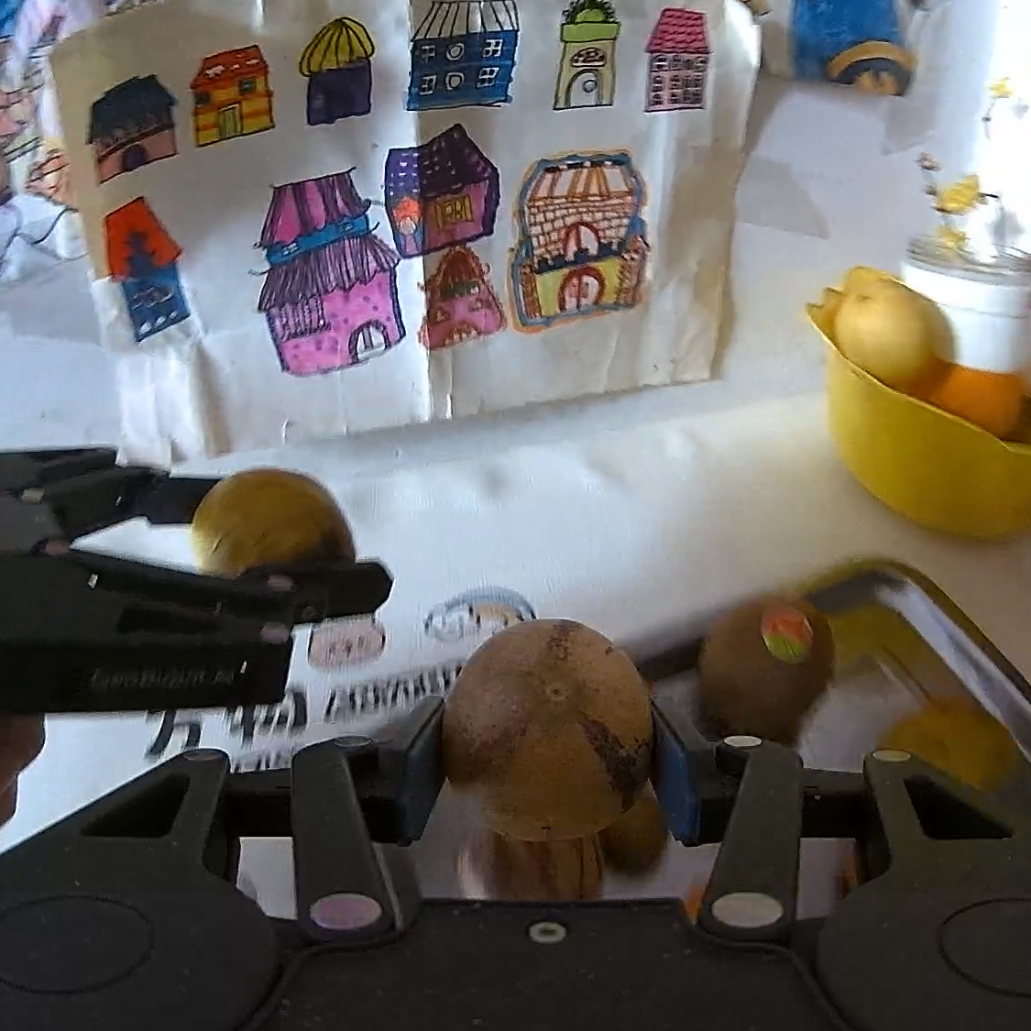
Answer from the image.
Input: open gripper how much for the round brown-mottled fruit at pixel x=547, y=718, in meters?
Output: Roughly 0.04 meters
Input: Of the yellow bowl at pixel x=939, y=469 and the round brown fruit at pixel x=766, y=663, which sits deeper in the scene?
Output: The yellow bowl
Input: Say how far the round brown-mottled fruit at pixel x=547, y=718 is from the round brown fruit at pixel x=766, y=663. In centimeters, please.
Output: Roughly 16 centimeters
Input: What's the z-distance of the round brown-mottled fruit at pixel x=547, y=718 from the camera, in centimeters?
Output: Roughly 12 centimeters
